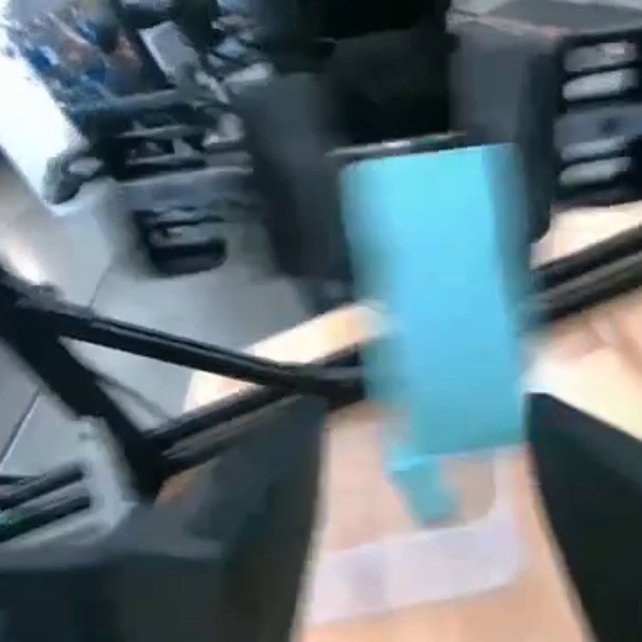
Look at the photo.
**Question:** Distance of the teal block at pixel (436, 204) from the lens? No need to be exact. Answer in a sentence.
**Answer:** Relative to the camera, the teal block at pixel (436, 204) sits at a depth of 11 centimetres.

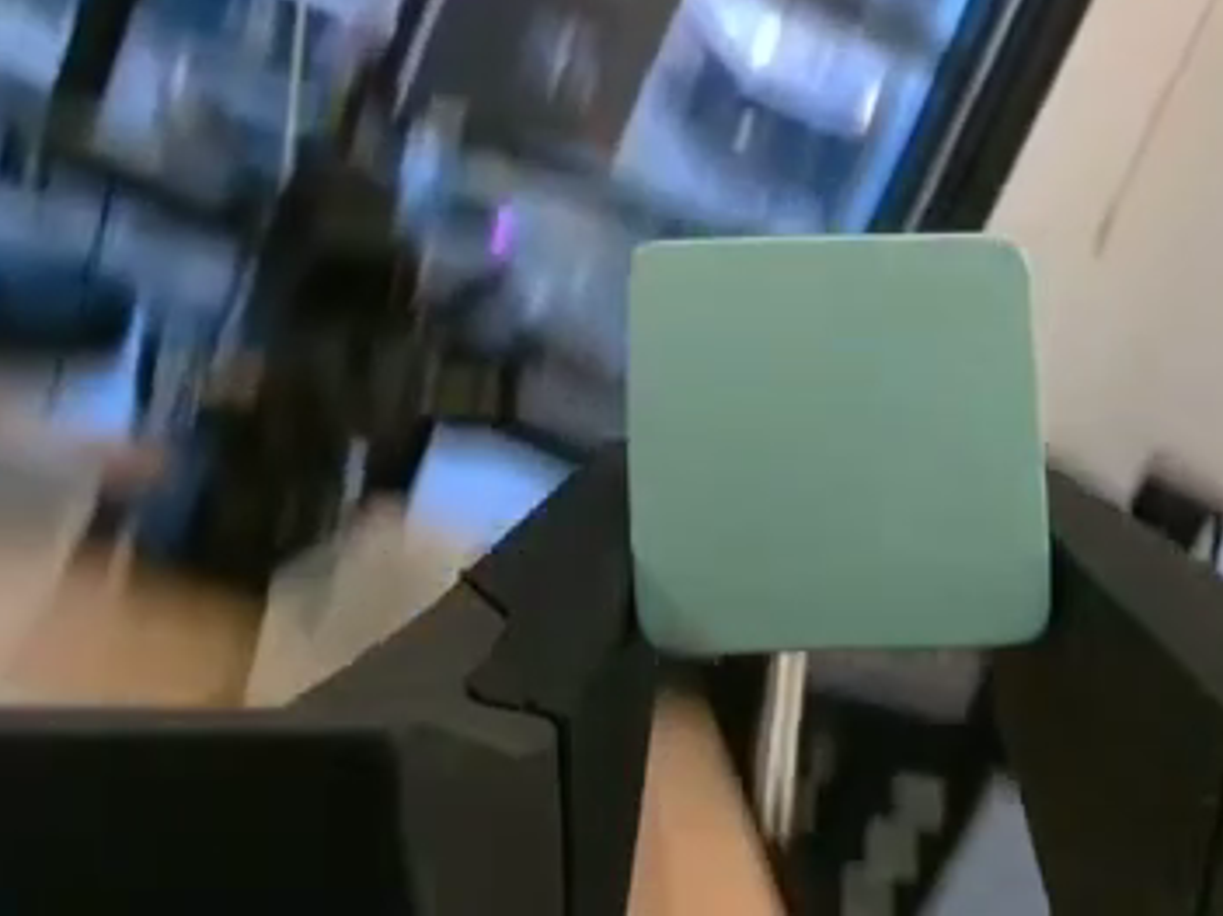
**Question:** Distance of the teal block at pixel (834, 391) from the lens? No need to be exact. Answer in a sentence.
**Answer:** Relative to the camera, the teal block at pixel (834, 391) sits at a depth of 8 centimetres.

